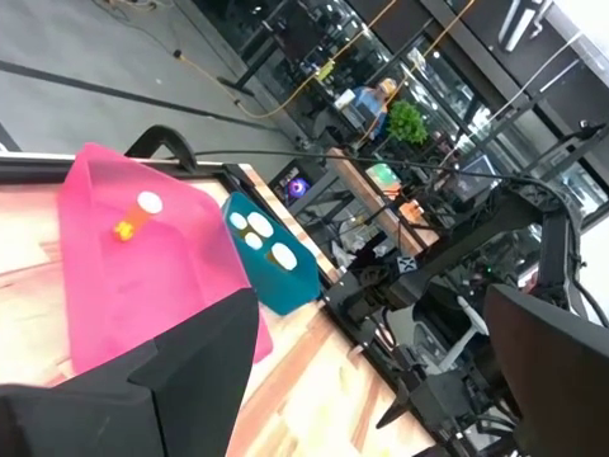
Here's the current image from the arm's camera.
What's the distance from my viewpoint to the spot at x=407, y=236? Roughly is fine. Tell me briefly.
The camera sees the spot at x=407, y=236 at a depth of 1.90 meters.

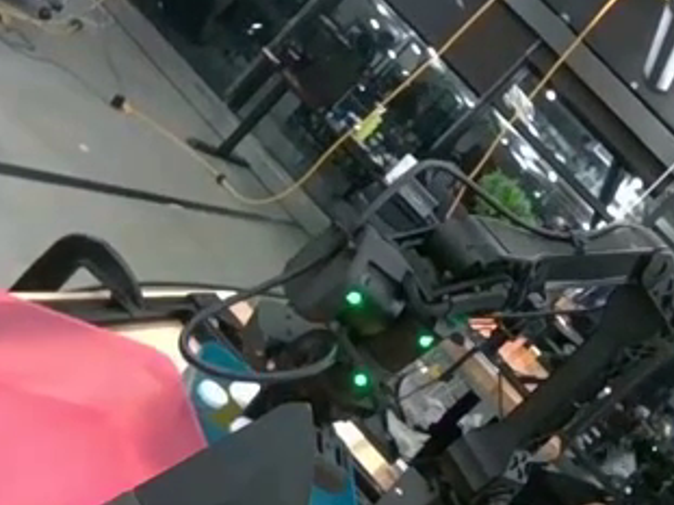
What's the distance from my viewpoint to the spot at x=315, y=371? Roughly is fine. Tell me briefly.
The camera sees the spot at x=315, y=371 at a depth of 0.51 meters.

